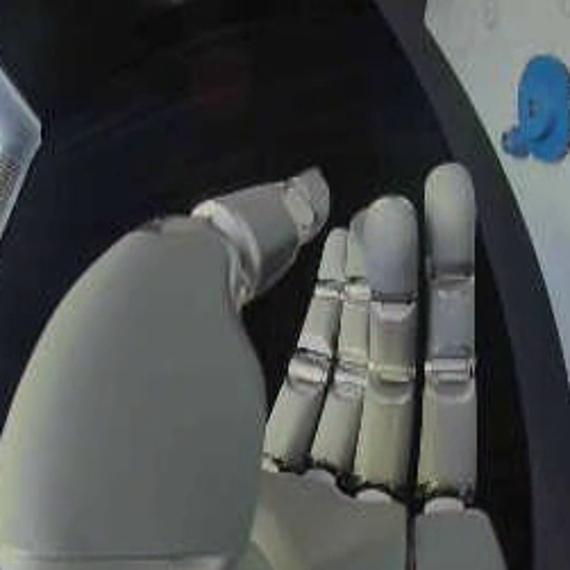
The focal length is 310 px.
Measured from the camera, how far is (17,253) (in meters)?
0.954

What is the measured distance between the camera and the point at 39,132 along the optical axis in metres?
1.338

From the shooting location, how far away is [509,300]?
0.917ft

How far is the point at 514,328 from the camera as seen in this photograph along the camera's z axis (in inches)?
10.75

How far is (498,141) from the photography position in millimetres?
249

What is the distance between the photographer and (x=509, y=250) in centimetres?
27.1

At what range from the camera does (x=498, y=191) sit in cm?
27.7

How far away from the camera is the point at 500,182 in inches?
10.61
